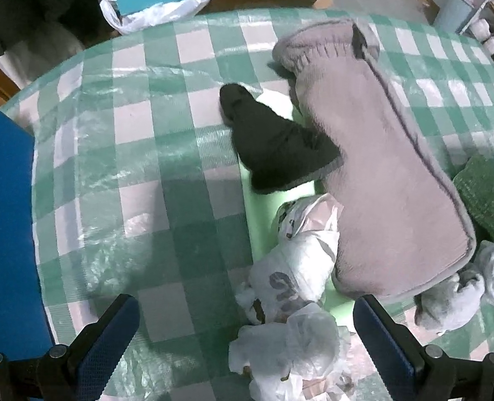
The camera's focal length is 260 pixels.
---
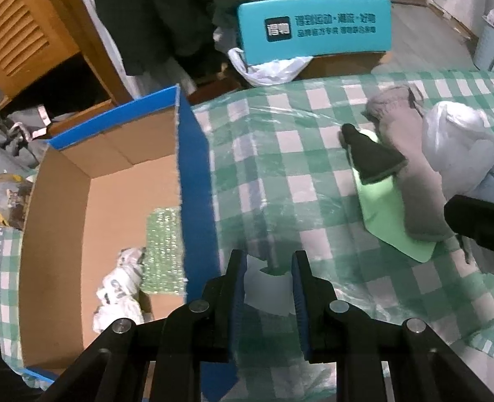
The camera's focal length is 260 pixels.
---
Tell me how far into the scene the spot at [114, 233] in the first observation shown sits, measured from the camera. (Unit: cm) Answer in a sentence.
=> Along the camera's viewing axis, the spot at [114, 233] in the first observation shown is 15.3 cm out.
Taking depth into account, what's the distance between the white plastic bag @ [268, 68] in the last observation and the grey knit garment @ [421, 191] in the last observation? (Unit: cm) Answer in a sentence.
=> Going straight from the white plastic bag @ [268, 68] in the last observation to the grey knit garment @ [421, 191] in the last observation covers 38.7 cm.
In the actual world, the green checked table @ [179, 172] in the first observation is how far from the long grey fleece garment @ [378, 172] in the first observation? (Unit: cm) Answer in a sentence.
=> The direct distance between the green checked table @ [179, 172] in the first observation and the long grey fleece garment @ [378, 172] in the first observation works out to 13.2 cm.
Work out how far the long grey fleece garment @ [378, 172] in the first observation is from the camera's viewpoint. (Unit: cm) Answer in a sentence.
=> The distance from the camera to the long grey fleece garment @ [378, 172] in the first observation is 14.9 cm.
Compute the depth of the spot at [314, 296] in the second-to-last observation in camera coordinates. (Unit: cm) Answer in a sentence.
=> The spot at [314, 296] in the second-to-last observation is at a depth of 12.4 cm.
